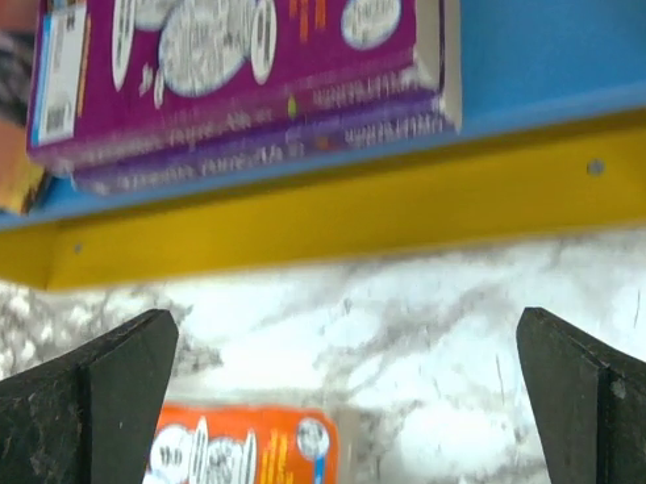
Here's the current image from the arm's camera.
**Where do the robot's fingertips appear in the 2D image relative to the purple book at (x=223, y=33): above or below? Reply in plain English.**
In the 2D image, the robot's fingertips are below the purple book at (x=223, y=33).

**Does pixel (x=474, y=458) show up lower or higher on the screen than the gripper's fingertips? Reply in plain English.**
Pixel (x=474, y=458) is lower in the shot.

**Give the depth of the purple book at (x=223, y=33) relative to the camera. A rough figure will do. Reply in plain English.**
Roughly 9 inches from the viewpoint.

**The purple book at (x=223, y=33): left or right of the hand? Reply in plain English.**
Left, no doubt.

